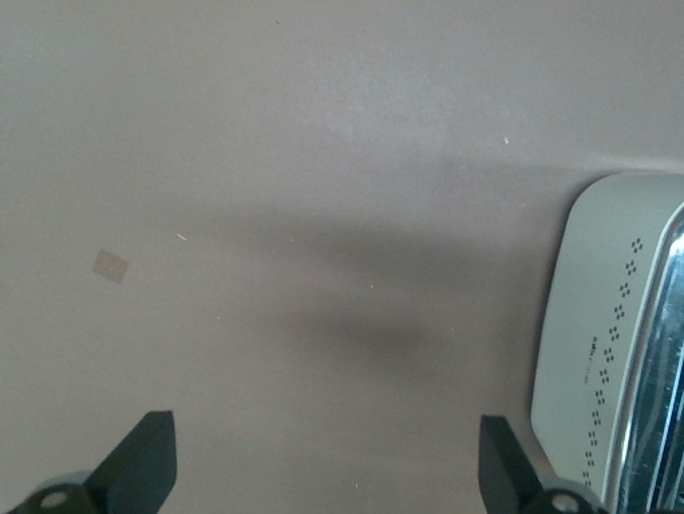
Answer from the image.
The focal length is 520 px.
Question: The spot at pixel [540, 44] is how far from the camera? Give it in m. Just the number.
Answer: 0.407

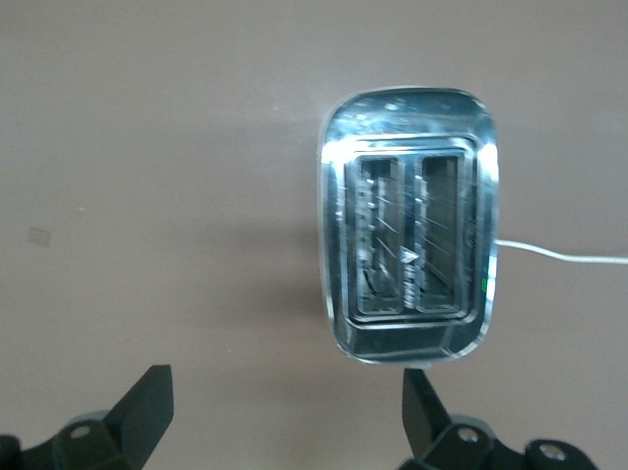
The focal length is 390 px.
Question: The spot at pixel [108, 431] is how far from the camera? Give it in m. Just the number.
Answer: 0.114

